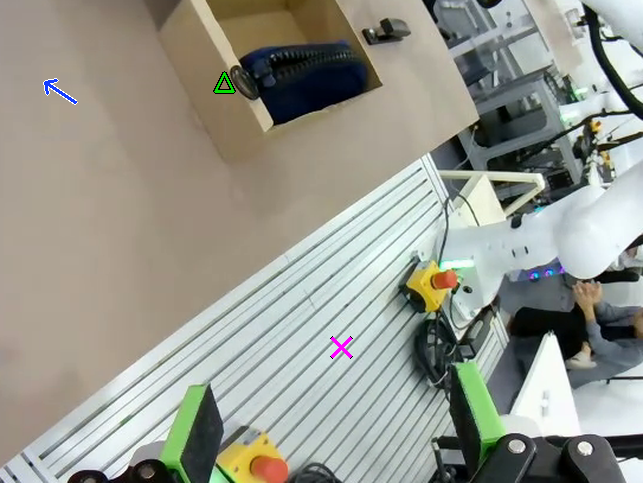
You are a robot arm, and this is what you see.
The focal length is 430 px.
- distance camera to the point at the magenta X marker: 0.73 m
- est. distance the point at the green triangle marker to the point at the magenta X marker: 0.48 m
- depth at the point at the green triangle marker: 0.42 m
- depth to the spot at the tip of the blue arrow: 0.36 m
